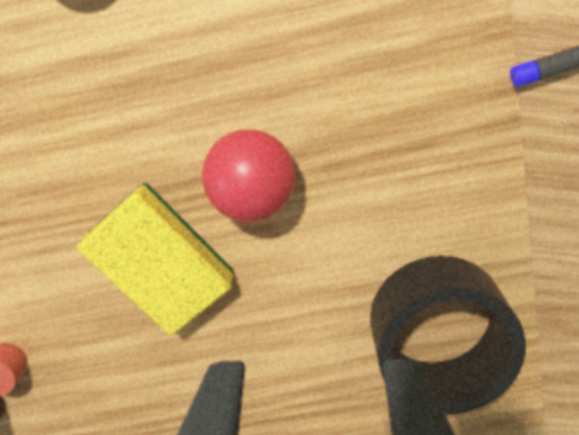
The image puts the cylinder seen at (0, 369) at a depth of 45 cm.
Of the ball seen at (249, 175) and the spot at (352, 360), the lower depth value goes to the ball seen at (249, 175).
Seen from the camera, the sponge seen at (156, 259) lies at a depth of 41 cm.
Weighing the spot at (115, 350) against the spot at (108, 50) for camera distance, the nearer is the spot at (108, 50).
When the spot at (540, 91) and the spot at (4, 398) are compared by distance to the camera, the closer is the spot at (540, 91).
